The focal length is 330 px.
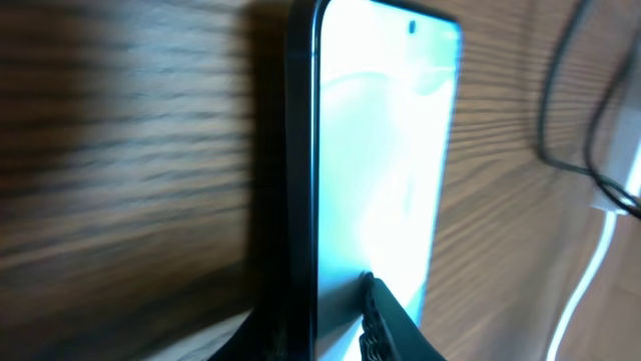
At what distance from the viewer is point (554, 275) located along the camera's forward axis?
0.321 meters

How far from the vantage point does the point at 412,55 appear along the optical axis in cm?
8.7

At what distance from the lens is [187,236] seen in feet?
0.252

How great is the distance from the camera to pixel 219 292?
87 millimetres

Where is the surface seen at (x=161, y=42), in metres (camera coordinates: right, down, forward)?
(-0.031, -0.027, 0.063)

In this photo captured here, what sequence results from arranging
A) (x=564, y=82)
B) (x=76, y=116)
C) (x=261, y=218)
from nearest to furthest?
(x=76, y=116)
(x=261, y=218)
(x=564, y=82)

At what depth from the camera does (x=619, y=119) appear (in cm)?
29.8

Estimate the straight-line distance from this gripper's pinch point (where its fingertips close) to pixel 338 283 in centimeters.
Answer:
0.9

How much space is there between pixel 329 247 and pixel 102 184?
2.07 inches

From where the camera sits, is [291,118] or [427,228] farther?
[427,228]

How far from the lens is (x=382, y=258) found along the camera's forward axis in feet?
0.340

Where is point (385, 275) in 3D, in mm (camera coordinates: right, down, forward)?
(21, 31, 107)

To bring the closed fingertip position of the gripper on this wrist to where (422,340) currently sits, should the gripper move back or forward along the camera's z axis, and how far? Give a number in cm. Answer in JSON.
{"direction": "back", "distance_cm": 3.5}

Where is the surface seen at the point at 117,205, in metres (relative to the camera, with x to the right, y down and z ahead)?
(-0.042, 0.005, 0.066)

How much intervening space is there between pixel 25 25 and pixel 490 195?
0.614 ft

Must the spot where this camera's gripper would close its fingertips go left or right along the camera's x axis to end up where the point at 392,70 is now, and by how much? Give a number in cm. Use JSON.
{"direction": "right", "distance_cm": 1.9}

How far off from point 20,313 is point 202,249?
34 mm

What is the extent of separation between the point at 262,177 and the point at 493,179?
137 mm

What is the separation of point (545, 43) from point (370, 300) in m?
0.164

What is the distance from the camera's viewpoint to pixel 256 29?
0.241 feet

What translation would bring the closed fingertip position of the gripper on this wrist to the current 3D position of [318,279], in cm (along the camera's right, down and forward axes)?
(0.0, -0.8, -1.0)

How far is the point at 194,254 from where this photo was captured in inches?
3.11

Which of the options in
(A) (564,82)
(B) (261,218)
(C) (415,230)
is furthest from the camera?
(A) (564,82)

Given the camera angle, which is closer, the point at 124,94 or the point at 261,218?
the point at 124,94

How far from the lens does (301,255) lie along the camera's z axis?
0.083m

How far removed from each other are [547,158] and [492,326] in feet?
0.423
